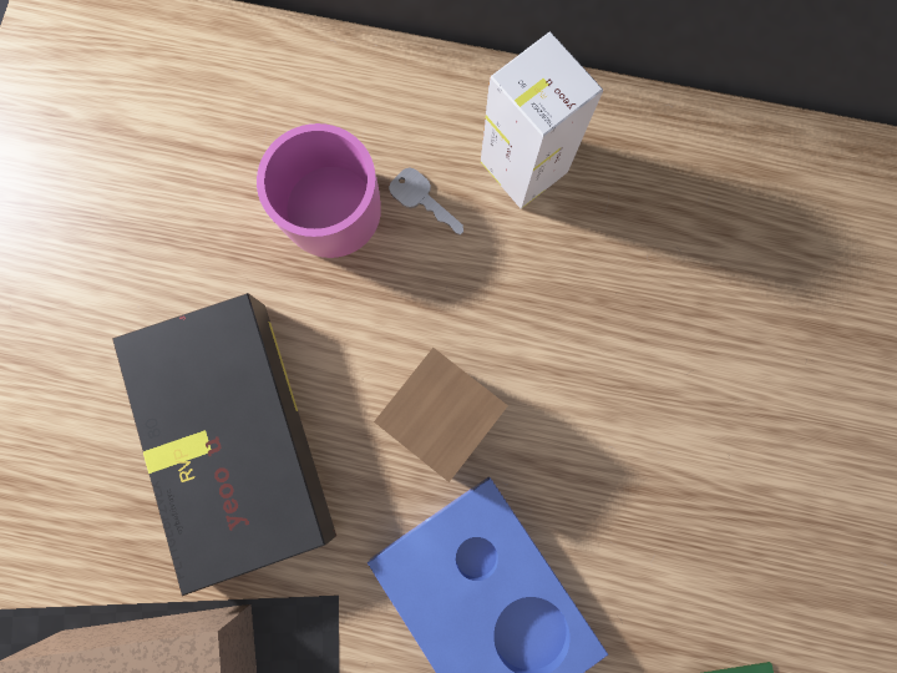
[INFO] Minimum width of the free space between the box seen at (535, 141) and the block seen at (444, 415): 4.1 in
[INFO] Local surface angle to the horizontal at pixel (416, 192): 1°
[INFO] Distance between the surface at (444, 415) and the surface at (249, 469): 4.1 in
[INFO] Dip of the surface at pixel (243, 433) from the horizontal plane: 0°
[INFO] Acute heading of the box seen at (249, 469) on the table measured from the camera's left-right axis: 71°
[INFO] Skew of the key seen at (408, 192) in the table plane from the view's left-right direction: 42°
